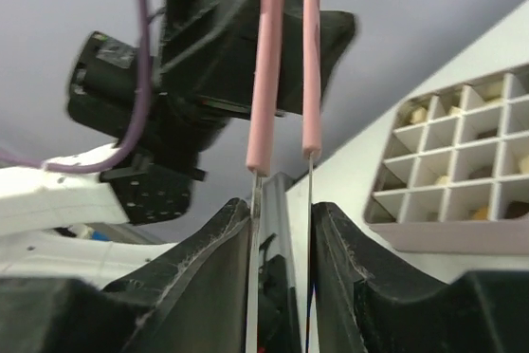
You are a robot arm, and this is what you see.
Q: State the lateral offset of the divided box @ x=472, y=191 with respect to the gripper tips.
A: Right 17.2 centimeters
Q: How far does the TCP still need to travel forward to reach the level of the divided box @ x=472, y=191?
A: About 13.7 centimeters
